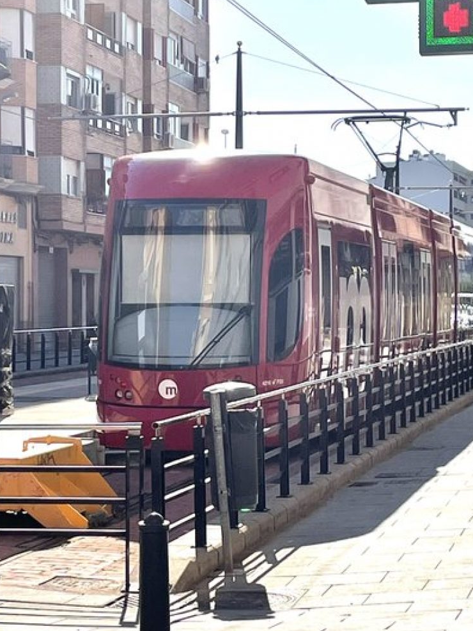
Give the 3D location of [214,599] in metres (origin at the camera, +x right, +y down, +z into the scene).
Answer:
(-0.13, 1.70, 9.21)

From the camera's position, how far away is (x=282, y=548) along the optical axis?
11.2 meters

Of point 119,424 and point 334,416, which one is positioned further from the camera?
point 334,416

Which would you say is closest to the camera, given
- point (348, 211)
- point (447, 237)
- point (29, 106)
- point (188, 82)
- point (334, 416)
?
point (334, 416)

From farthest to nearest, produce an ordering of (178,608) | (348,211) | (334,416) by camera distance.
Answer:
(348,211) → (334,416) → (178,608)

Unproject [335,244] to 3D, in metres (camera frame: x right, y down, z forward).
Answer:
(1.19, -0.85, 18.46)

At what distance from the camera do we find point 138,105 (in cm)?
5730

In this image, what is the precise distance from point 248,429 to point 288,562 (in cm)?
106

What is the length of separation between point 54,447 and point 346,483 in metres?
3.52

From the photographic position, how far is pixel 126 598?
903cm

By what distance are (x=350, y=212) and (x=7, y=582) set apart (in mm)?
10795

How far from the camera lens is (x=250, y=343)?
1611cm

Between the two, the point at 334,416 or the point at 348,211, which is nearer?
the point at 334,416

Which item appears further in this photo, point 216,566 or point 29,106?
point 29,106

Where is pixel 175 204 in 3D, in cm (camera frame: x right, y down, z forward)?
(-65, -118, 1634)

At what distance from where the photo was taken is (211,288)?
633 inches

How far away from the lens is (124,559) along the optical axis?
9.93m

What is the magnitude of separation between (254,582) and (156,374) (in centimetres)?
639

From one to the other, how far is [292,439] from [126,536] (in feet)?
14.8

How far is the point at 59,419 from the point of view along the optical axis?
23688mm

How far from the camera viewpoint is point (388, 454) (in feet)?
57.2

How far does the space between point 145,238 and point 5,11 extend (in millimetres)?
32311

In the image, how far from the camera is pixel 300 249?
54.5 feet
